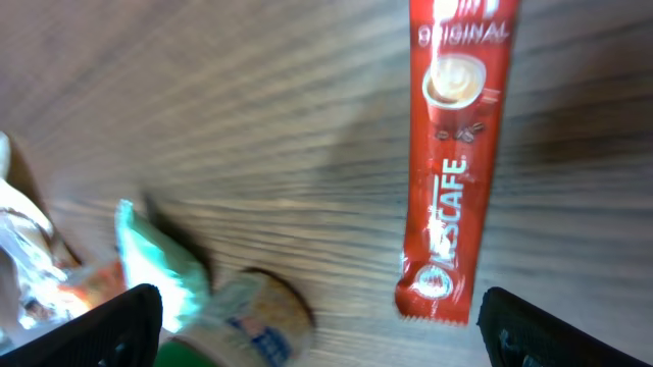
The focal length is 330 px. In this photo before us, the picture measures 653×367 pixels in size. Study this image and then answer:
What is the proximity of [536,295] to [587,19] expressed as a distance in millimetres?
99

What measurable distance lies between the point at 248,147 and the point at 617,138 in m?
0.147

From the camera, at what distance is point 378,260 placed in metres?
0.162

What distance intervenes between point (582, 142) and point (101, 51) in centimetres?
24.4

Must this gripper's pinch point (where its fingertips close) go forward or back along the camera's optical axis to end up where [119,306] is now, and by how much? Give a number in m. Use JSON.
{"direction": "back", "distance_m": 0.018}

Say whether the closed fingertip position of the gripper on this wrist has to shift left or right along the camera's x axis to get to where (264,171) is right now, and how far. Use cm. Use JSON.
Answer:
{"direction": "left", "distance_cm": 3.1}

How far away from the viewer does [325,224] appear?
16.8cm

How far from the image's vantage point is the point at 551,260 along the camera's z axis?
12.2 cm

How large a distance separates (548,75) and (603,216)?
51 mm

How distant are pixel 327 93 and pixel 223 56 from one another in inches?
2.21

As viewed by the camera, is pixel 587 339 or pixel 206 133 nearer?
pixel 587 339

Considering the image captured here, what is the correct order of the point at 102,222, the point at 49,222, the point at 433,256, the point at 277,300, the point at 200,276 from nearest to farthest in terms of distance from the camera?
the point at 433,256 < the point at 277,300 < the point at 200,276 < the point at 102,222 < the point at 49,222

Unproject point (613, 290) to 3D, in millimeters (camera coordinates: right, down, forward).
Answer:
(103, 38, 116)

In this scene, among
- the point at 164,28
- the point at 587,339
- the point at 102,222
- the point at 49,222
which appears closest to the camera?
the point at 587,339

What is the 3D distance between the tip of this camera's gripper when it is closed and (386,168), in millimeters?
66

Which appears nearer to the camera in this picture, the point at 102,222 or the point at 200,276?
the point at 200,276

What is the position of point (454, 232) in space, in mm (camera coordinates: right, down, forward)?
(49, 19, 124)

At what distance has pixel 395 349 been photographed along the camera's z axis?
0.594 feet

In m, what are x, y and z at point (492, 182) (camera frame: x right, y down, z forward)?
(0.061, 0.000, 0.119)

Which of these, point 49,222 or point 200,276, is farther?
point 49,222

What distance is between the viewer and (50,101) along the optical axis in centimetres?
25.1

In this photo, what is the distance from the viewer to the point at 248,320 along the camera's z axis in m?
0.176

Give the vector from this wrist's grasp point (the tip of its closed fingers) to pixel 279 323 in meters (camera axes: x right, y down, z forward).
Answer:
(-0.025, 0.044, 0.089)

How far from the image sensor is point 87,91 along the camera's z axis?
0.727ft

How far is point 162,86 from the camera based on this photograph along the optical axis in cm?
18.4

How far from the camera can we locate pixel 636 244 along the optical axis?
107 millimetres

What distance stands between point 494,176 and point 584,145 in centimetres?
2.8
